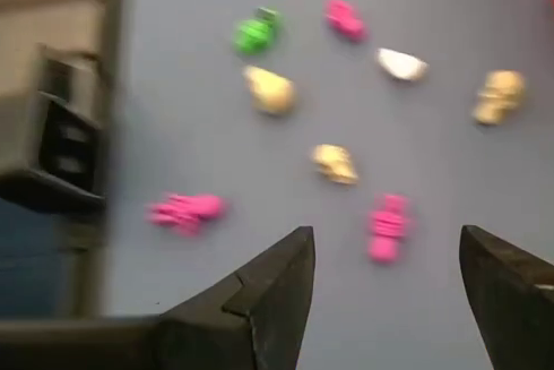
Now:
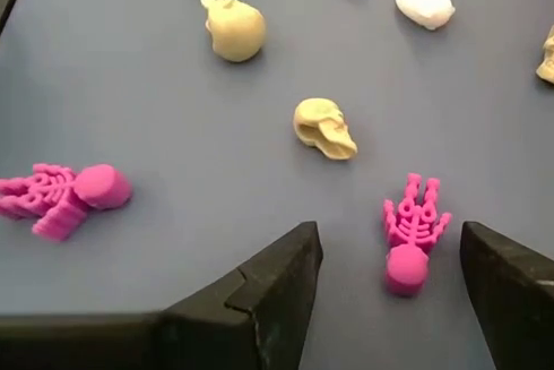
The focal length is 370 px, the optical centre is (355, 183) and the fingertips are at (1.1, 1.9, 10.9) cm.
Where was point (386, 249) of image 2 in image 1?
[372, 241]
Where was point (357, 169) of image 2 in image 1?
[357, 189]
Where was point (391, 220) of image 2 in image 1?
[375, 223]
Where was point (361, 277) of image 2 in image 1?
[358, 256]
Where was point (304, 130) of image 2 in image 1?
[321, 166]
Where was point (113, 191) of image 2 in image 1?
[217, 210]
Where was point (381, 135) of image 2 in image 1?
[372, 166]
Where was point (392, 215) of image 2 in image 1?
[376, 220]
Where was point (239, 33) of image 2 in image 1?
[278, 100]
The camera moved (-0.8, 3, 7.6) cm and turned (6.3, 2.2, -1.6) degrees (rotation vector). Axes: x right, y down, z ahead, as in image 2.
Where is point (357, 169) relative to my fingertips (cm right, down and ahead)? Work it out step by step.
Match in image 1: (357, 189)
Lens distortion: small
Without the rotation = (357, 189) rotated by (-6.3, -2.2, 1.6) degrees = (342, 230)
Parallax in y = 230 − 169 = 61 px
Pixels from centre = 230 − 183 = 47 px
Depth = (focal length × move down − pixels from centre × move ahead) ÷ parallax = (370 × 3 − 47 × 7.6) ÷ 61 = (1110 − 357.2) ÷ 61 = 752.8 ÷ 61 = 12.3 cm
Right of the camera = (x − centre x) × depth ÷ focal length = (357 − 355) × 12.3 ÷ 370 = 0.1 cm
Down from the camera = (y − centre y) × depth ÷ focal length = (169 − 183) × 12.3 ÷ 370 = -0.5 cm
From the fingertips = (right, down, depth) − fingertips = (0.1, -0.5, 12.3) − (1.1, 1.9, 10.9) = (-1.0, -2.4, 1.4) cm
Between the fingers? no
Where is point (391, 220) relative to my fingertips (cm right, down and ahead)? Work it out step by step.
Match in image 1: (375, 223)
Lens distortion: small
Without the rotation = (375, 223) rotated by (-6.3, -2.2, 1.6) degrees = (359, 265)
Parallax in y = 265 − 220 = 45 px
Pixels from centre = 265 − 183 = 82 px
Depth = (focal length × move down − pixels from centre × move ahead) ÷ parallax = (370 × 3 − 82 × 7.6) ÷ 45 = (1110 − 623.2) ÷ 45 = 486.8 ÷ 45 = 10.8 cm
Right of the camera = (x − centre x) × depth ÷ focal length = (391 − 355) × 10.8 ÷ 370 = 1.1 cm
Down from the camera = (y − centre y) × depth ÷ focal length = (220 − 183) × 10.8 ÷ 370 = 1.1 cm
From the fingertips = (right, down, depth) − fingertips = (1.1, 1.1, 10.8) − (1.1, 1.9, 10.9) = (0.0, -0.8, -0.1) cm
Between the fingers? yes
